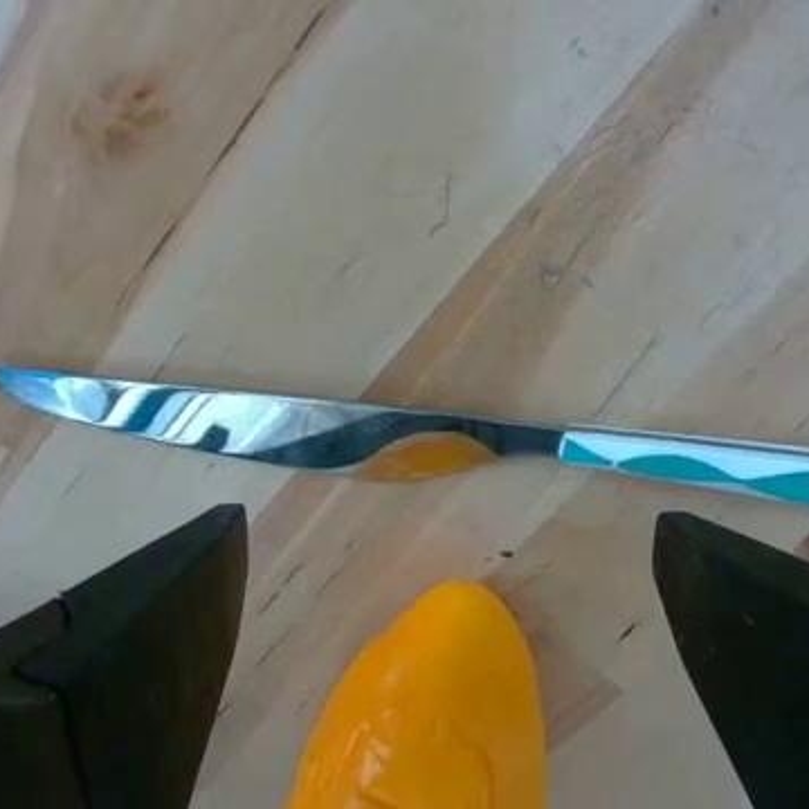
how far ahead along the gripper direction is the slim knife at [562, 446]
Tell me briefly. Still 1.4 inches.
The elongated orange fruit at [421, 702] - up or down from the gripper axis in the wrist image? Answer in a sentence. Move down in the image.
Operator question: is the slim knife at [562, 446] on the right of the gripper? Yes.
